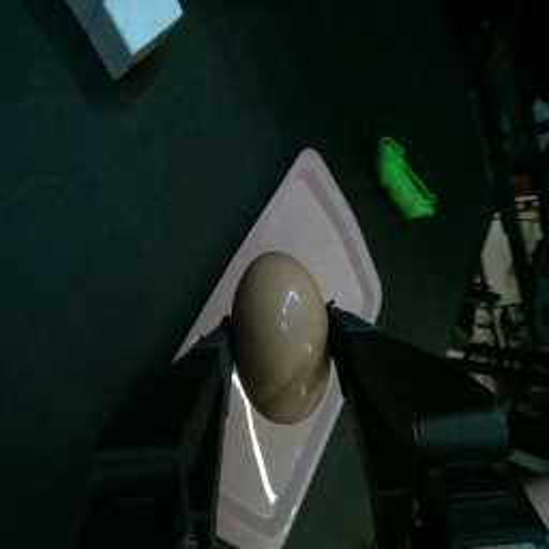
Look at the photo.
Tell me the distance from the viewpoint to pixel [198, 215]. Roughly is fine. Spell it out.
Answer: twenty-three centimetres
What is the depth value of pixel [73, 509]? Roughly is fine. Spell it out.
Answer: nineteen centimetres
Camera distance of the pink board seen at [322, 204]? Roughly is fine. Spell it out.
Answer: thirty-two centimetres
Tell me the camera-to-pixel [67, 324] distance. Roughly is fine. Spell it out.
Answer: eighteen centimetres
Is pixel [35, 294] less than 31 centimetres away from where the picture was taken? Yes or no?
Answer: yes
